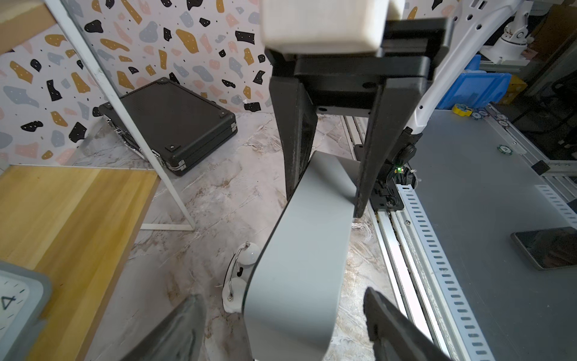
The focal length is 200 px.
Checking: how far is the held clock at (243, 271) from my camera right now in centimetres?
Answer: I'd say 27.6 cm.
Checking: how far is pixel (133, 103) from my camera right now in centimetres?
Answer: I'd say 53.0 cm.
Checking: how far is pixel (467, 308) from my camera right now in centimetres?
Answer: I'd say 34.9 cm.
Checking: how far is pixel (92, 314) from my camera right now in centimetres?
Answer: I'd say 18.2 cm.
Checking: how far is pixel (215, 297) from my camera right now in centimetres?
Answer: I'd say 33.8 cm.
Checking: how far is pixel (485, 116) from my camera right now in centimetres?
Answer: I'd say 69.9 cm.
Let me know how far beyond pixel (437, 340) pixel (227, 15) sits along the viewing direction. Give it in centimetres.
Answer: 19.3 cm more distance.
